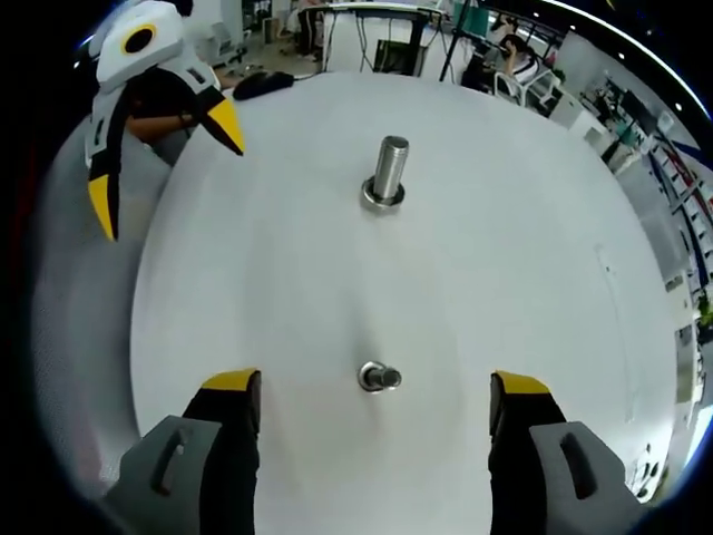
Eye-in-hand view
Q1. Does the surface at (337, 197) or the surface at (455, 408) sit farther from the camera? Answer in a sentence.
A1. The more distant is the surface at (337, 197).

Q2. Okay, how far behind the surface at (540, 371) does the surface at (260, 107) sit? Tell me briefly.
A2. Approximately 11.8 cm.

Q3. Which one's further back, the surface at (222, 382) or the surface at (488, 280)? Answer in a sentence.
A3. The surface at (488, 280) is further.

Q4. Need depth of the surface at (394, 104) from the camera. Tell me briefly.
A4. About 29.1 cm from the camera.

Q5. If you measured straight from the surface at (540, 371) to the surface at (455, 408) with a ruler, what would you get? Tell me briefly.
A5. roughly 9.2 cm

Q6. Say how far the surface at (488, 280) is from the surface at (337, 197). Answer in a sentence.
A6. My estimate is 14.8 cm.

